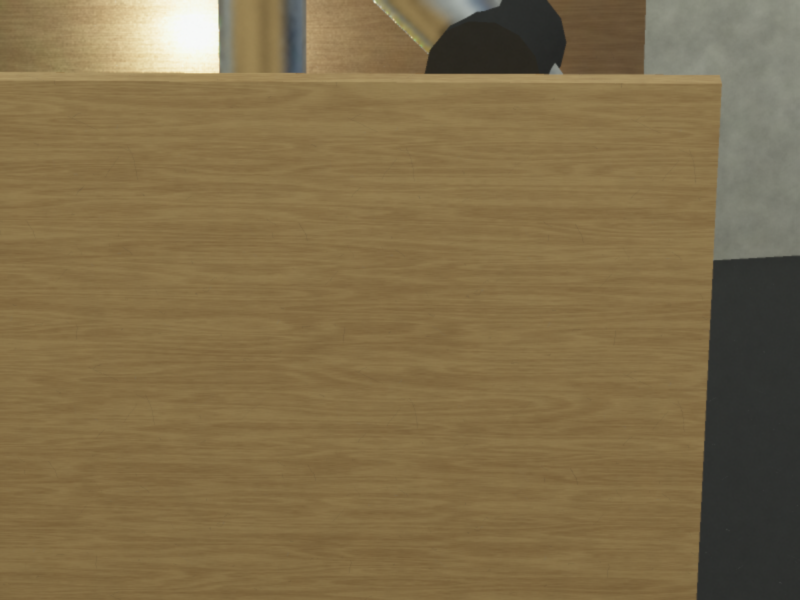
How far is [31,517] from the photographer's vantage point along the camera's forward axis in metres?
1.805

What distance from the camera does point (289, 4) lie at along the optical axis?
183.7cm

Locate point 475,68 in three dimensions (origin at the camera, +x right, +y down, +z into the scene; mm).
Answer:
(62, -191, 1790)

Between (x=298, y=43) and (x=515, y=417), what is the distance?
0.381 meters

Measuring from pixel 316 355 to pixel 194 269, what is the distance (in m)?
0.119

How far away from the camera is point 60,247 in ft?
5.580

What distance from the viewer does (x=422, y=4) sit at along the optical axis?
179.4 cm

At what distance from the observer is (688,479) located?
69.10 inches

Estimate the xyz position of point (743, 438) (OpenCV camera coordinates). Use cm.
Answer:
(64.8, 26.1, 409.7)

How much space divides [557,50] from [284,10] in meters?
0.233

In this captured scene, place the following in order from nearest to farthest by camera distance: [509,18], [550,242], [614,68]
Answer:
[550,242] < [509,18] < [614,68]

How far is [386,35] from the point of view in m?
2.700

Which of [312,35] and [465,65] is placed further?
[312,35]

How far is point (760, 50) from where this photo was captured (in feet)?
15.296

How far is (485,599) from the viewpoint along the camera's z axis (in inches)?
71.40

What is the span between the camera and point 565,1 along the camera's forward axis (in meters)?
2.668

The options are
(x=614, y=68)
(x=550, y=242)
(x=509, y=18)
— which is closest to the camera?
(x=550, y=242)

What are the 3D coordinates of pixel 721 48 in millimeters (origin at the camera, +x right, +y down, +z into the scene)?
(688, -538, 4651)

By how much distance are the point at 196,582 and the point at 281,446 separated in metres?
0.152

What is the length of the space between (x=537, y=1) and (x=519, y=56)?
3.63 inches

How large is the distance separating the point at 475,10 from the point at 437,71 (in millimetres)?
59

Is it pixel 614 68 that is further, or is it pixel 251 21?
pixel 614 68

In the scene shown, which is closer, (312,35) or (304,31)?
(304,31)
